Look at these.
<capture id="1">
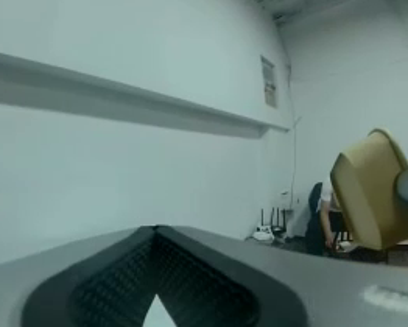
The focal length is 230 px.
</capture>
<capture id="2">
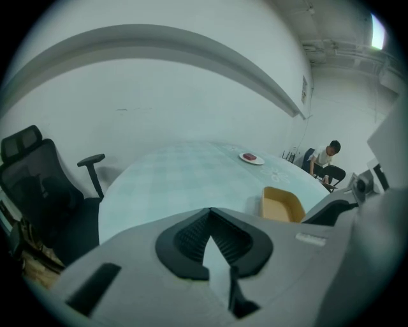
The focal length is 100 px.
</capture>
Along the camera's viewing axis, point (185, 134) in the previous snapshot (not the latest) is 1.74 m out.
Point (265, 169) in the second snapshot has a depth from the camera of 0.46 m.
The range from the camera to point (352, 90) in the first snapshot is 2.77 m.
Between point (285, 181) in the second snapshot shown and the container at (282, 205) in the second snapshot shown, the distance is 0.22 m.
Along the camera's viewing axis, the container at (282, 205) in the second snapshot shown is 0.22 m out.
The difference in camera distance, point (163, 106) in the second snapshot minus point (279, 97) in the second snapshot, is -0.51 m.
